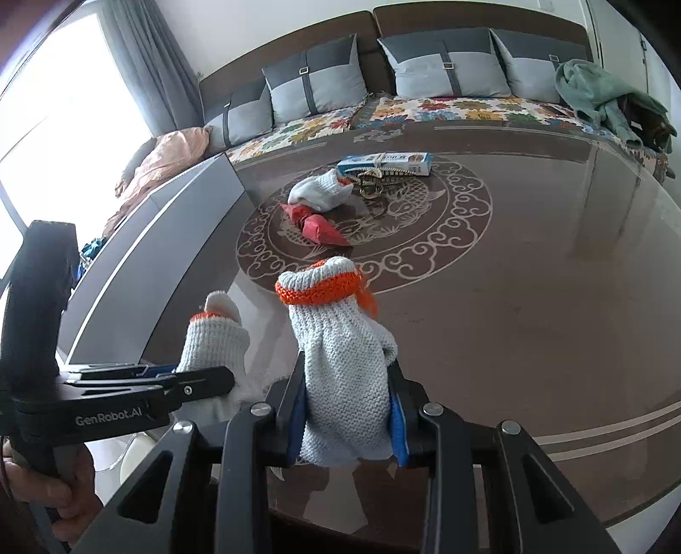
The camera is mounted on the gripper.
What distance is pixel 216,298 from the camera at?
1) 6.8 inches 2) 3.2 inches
1
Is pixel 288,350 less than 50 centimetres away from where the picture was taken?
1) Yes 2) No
1
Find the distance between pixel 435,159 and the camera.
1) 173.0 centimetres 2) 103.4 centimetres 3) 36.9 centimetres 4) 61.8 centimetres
3
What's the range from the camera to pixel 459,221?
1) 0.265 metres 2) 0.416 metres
1
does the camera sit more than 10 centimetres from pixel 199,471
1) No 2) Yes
1
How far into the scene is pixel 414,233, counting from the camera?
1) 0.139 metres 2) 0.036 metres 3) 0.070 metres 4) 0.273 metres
4
